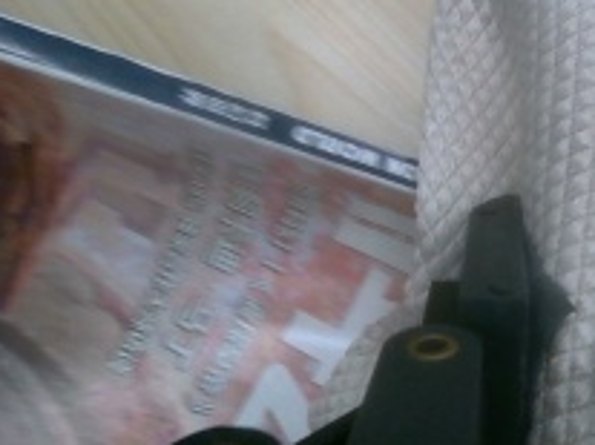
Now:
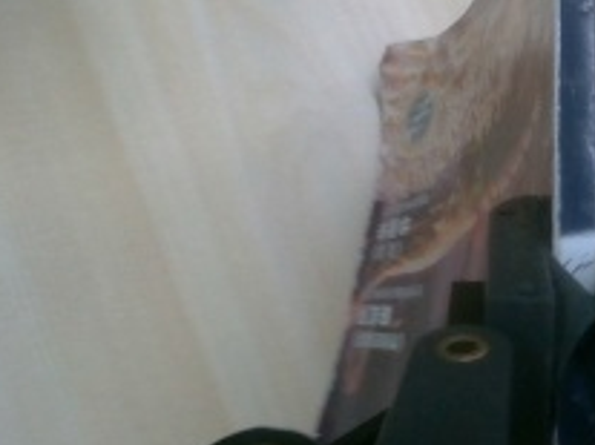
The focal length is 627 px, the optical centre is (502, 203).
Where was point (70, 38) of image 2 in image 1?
out of view
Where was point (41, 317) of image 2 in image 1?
out of view
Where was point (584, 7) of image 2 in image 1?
moved
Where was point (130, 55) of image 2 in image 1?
out of view
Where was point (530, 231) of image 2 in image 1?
on the gripper
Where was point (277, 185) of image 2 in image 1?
out of view
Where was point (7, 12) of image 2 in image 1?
out of view
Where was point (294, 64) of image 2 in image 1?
out of view
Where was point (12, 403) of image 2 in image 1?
out of view
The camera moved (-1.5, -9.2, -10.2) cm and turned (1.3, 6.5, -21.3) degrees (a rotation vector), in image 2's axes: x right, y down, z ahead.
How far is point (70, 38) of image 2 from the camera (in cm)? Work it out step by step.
Match in image 1: out of view, so can't triangulate
Estimated depth ≈ 24.6 cm
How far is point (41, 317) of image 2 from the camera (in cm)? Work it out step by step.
Match in image 1: out of view, so can't triangulate
Estimated depth ≈ 21.5 cm
